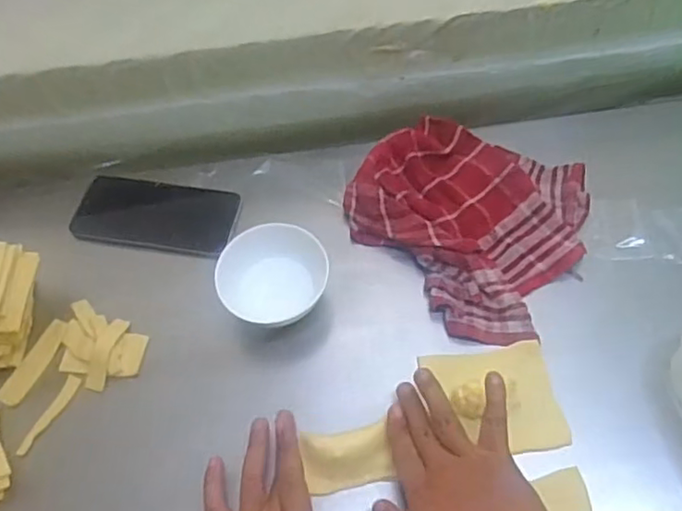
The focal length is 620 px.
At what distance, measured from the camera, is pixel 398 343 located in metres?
0.584

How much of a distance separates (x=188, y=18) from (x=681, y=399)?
551 millimetres

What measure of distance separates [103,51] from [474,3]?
1.173 ft

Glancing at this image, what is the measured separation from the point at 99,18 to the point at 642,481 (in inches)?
23.89

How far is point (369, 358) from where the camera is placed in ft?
1.902

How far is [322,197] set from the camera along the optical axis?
0.653 m

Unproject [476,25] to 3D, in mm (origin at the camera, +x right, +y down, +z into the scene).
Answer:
(138, -235, 621)

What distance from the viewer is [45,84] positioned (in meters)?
0.606

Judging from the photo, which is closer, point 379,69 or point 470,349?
point 470,349

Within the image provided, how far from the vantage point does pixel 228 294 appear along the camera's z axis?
54.6cm

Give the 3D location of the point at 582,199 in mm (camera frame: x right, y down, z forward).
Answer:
(248, -58, 629)

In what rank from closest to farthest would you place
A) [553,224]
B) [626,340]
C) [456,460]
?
[456,460] → [626,340] → [553,224]

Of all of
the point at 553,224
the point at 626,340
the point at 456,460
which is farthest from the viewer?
the point at 553,224

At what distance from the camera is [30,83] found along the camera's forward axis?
0.605m

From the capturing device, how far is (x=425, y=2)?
1.940ft

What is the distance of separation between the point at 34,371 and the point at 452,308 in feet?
1.253

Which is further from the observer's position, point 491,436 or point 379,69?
point 379,69

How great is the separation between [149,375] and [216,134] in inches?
10.40

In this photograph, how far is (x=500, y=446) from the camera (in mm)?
463

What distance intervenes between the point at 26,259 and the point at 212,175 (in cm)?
20.7

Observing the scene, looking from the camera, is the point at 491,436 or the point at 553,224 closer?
the point at 491,436

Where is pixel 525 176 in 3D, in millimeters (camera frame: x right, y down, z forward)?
(189, -81, 628)

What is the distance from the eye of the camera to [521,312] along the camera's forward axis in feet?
1.888
